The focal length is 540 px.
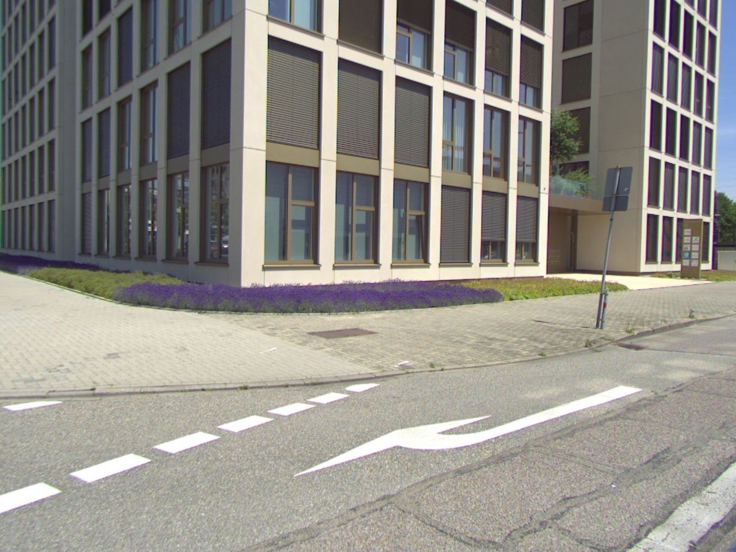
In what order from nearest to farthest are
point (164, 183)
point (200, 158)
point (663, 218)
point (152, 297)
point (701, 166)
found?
point (152, 297), point (200, 158), point (164, 183), point (663, 218), point (701, 166)

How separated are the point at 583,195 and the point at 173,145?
1044 inches

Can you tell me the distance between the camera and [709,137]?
1702 inches

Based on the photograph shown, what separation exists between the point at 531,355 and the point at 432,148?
42.1 ft

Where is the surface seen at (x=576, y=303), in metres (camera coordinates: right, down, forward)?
(6.32, 0.78, 17.05)

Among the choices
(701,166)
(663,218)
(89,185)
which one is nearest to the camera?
(89,185)

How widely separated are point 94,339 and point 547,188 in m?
22.8

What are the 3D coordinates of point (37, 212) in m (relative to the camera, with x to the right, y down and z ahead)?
(-21.63, -3.97, 33.96)

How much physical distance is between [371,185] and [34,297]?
1114 centimetres

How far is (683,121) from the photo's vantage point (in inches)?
1524

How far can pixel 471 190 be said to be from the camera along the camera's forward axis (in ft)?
74.3

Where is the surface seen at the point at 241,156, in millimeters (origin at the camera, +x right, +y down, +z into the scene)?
(-3588, -3259, 15063)

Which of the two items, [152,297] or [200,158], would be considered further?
[200,158]

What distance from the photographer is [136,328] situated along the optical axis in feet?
31.7

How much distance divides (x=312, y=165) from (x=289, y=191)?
3.77 ft

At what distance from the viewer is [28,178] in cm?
3575

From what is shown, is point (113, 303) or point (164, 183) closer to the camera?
point (113, 303)

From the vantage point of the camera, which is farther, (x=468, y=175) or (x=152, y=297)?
(x=468, y=175)

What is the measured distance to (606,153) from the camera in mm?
36491

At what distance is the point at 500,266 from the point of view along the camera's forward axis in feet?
79.2

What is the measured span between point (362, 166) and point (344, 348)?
10.6 meters

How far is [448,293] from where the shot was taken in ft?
49.5

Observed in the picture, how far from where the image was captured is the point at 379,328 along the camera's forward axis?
35.1 ft
